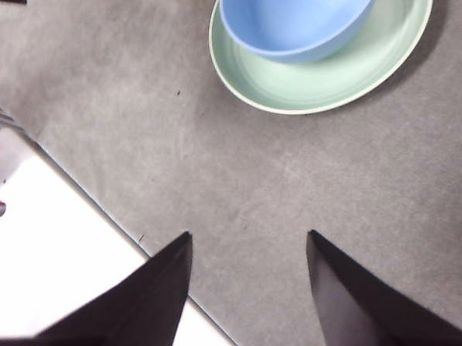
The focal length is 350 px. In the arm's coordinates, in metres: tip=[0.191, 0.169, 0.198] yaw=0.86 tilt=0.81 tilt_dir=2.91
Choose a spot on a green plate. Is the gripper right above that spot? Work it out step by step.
Green plate: at (286, 89)
Where the gripper would land: (345, 263)
Offset right in the image ≈ -0.037 m
Offset up in the image ≈ 0.155 m
Image right, in the arm's axes = (cos(yaw), sin(yaw)) = (cos(0.86), sin(0.86)) = (0.652, 0.758)
Image up, in the arm's axes = (-sin(yaw), cos(yaw)) = (-0.758, 0.652)
Move = offset right × image right + offset up × image up = -0.037 × (0.652, 0.758) + 0.155 × (-0.758, 0.652) = (-0.142, 0.073) m
Goal = tip + move = (0.191, 0.169) + (-0.142, 0.073) = (0.049, 0.242) m
Distance to move = √((-0.142)² + 0.073²) = 0.160 m
Lined up (within 0.02 m)? 0.160 ≥ 0.02, so no
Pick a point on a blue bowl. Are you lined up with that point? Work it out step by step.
Blue bowl: at (290, 18)
Where the gripper would land: (345, 263)
Offset right in the image ≈ -0.028 m
Offset up in the image ≈ 0.224 m
Image right, in the arm's axes = (cos(yaw), sin(yaw)) = (cos(0.86), sin(0.86)) = (0.652, 0.758)
Image up, in the arm's axes = (-sin(yaw), cos(yaw)) = (-0.758, 0.652)
Move = offset right × image right + offset up × image up = -0.028 × (0.652, 0.758) + 0.224 × (-0.758, 0.652) = (-0.188, 0.125) m
Goal = tip + move = (0.191, 0.169) + (-0.188, 0.125) = (0.003, 0.294) m
Distance to move = √((-0.188)² + 0.125²) = 0.226 m
Lined up (within 0.02 m)? 0.226 ≥ 0.02, so no
